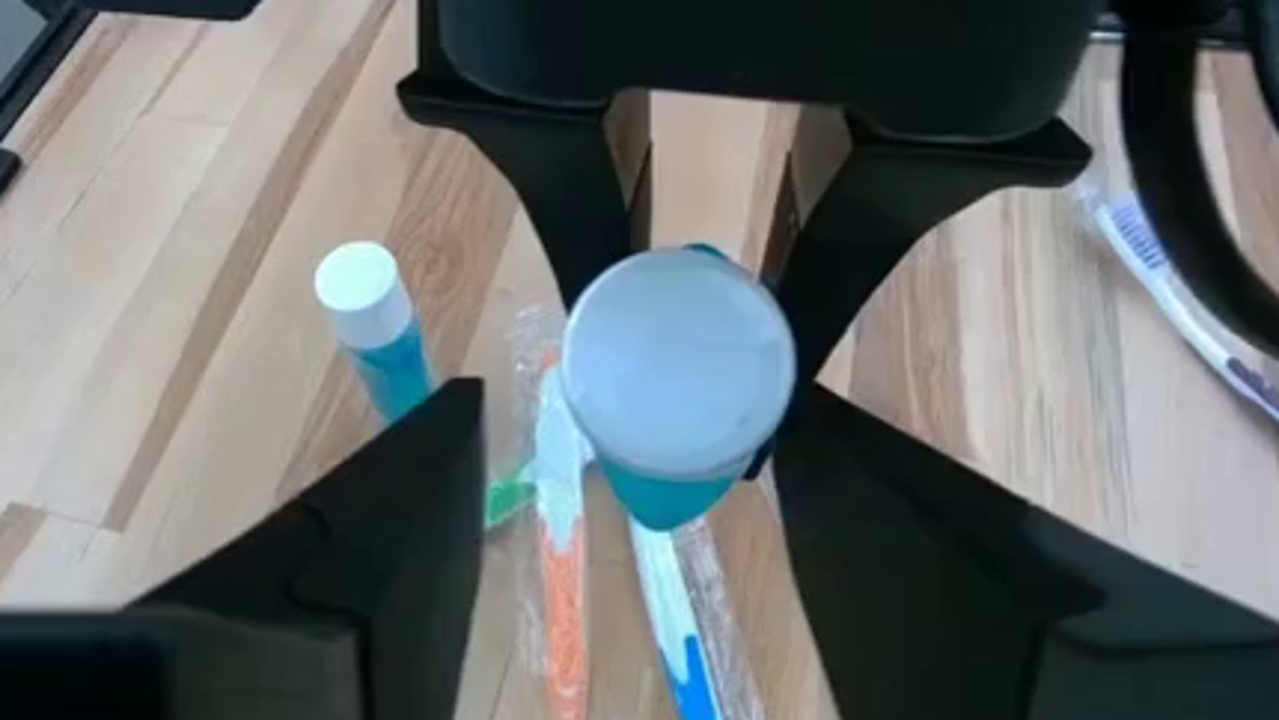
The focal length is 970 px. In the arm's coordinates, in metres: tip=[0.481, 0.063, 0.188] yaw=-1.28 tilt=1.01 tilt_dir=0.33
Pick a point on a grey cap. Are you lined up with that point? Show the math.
Grey cap: at (679, 358)
Going straight down, the gripper lands at: (634, 416)
Gap right in the picture ≈ 0.004 m
Gap up in the picture ≈ -0.002 m
Picture right, in the arm's axes = (cos(yaw), sin(yaw)) = (cos(-1.28), sin(-1.28)) = (0.287, -0.958)
Picture up, in the arm's axes = (-sin(yaw), cos(yaw)) = (0.958, 0.287)
Move = gap right × picture right + gap up × picture up = 0.004 × (0.287, -0.958) + (-0.002) × (0.958, 0.287) = (-0.001, -0.004) m
Target = tip + move = (0.481, 0.063) + (-0.001, -0.004) = (0.480, 0.059) m
Length of the move = √((-0.001)² + (-0.004)²) = 0.004 m
Lined up (within 0.02 m)? 0.004 < 0.02, so yes
